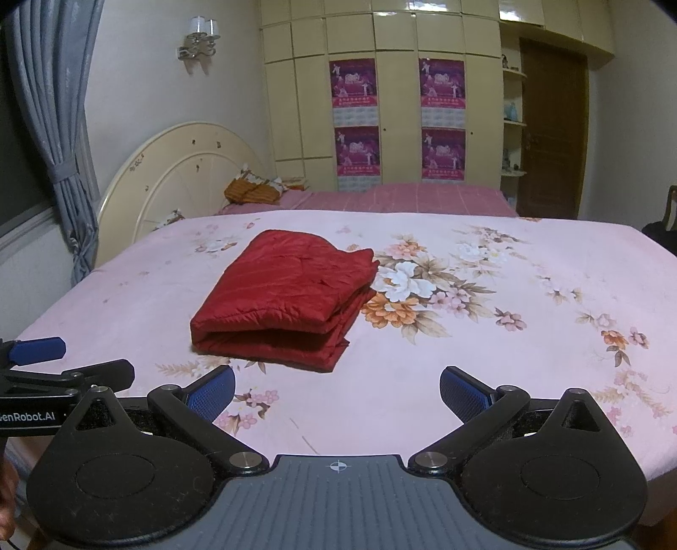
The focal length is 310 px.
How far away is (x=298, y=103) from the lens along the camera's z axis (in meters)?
2.226

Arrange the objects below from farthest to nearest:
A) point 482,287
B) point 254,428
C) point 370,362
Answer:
point 482,287
point 370,362
point 254,428

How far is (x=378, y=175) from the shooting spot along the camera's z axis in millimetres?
2478

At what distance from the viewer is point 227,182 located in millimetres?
1828

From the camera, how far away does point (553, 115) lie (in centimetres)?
212.5

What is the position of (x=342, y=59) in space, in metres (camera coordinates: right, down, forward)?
(0.016, -1.825, 1.978)

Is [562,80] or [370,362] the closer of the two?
[370,362]

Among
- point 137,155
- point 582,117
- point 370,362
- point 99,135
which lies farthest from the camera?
point 582,117

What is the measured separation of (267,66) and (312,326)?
2.601 metres

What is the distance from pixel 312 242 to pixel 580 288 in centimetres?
52.4

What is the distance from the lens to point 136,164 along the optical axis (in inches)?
42.97

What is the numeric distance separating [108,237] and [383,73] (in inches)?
85.48

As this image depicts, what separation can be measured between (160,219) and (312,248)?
111.7cm

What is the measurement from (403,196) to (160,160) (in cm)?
139.9

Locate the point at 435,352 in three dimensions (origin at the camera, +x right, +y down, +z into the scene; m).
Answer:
(0.121, 0.074, 0.389)

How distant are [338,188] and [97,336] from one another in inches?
94.00

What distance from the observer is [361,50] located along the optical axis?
191.8 centimetres

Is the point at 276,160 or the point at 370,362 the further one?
the point at 276,160

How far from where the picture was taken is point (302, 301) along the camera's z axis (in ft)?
1.315

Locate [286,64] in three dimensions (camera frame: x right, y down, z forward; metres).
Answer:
(-0.432, -1.850, 2.045)

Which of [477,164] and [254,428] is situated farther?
[477,164]

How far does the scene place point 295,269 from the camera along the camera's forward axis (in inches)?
18.87

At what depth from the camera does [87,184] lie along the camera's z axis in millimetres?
902
